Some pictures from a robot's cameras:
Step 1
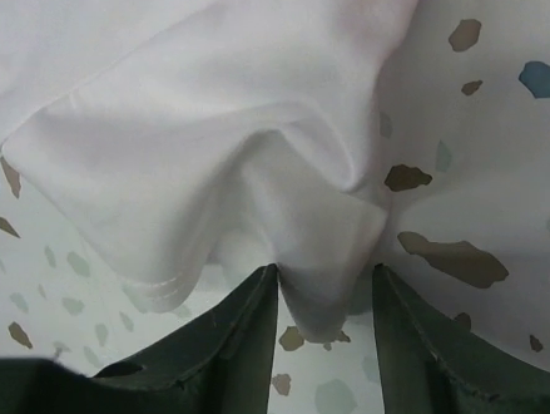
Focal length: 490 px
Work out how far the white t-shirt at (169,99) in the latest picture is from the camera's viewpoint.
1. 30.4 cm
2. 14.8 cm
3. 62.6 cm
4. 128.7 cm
2.
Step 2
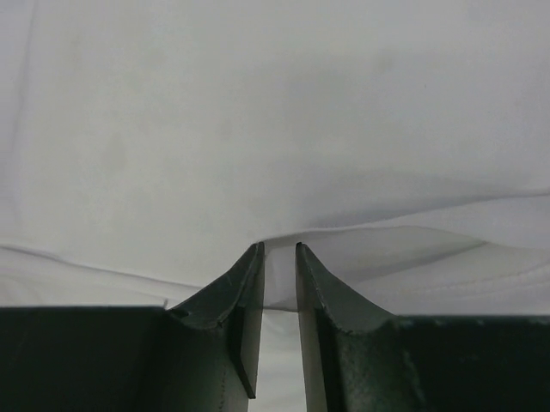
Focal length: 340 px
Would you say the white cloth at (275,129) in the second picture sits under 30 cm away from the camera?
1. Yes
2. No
1.
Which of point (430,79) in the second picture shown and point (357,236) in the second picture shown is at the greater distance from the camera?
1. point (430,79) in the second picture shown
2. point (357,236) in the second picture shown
2.
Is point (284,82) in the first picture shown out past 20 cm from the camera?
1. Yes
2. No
2.
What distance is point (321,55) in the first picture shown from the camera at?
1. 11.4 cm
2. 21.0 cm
1.
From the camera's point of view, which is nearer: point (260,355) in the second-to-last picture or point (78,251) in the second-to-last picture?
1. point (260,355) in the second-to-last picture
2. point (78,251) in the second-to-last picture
1.
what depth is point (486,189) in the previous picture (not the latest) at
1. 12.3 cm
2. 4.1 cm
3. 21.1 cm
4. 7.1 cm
1.
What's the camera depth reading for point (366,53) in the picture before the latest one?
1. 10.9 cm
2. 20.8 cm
1.
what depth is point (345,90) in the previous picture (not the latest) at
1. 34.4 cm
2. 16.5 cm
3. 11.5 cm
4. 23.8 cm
3.
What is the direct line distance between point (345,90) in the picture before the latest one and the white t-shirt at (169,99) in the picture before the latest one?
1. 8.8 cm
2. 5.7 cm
2.
